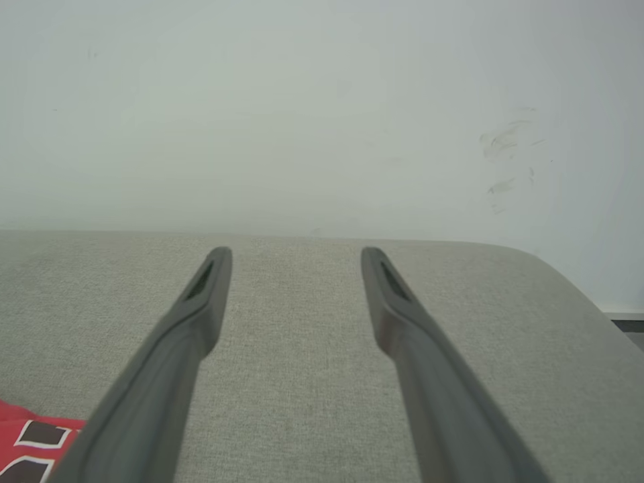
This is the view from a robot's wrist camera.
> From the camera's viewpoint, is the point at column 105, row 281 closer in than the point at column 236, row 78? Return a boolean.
true
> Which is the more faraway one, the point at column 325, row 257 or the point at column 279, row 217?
the point at column 279, row 217
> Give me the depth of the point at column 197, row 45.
521 mm
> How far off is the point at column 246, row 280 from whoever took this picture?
375 mm
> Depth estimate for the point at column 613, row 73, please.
554 mm
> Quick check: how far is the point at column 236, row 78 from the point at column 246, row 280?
371 mm
